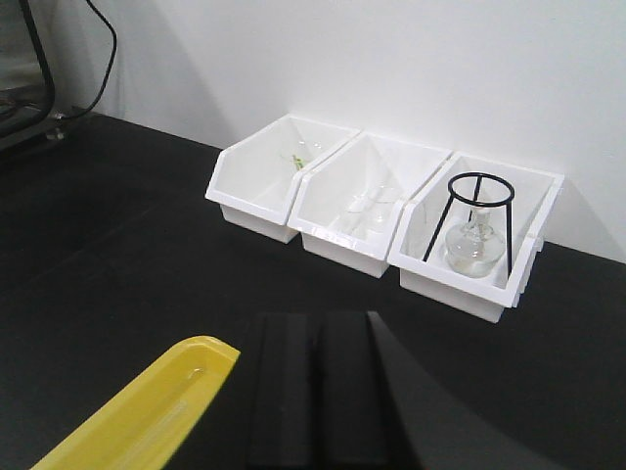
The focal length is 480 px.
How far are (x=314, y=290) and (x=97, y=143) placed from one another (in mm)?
692

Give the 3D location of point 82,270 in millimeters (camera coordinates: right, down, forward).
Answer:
(-338, 75, 713)

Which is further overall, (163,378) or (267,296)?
(267,296)

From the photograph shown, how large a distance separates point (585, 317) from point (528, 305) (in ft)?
0.216

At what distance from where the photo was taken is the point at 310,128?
874 millimetres

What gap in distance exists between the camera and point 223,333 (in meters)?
0.602

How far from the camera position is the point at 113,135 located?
111.5 cm

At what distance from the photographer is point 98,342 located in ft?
1.962

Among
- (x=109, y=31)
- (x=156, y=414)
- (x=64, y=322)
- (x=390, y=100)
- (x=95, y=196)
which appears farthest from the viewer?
(x=109, y=31)

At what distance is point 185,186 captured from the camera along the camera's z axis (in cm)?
91.4

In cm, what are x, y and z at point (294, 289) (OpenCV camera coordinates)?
(-2.5, 9.6, 66.6)

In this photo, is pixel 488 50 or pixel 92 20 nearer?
pixel 488 50

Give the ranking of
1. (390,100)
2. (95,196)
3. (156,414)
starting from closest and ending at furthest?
(156,414) < (390,100) < (95,196)

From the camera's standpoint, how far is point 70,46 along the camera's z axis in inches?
45.24

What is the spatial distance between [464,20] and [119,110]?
85.0 centimetres

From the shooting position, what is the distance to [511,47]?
0.640 meters

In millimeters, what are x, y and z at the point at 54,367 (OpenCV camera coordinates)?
(-301, 172, 568)

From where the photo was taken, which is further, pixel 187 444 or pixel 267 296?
pixel 267 296

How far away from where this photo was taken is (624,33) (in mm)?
566

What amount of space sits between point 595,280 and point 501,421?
28.5 centimetres

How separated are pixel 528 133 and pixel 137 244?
0.604 meters

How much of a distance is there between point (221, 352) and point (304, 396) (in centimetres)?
47.6

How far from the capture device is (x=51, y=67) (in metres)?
1.027
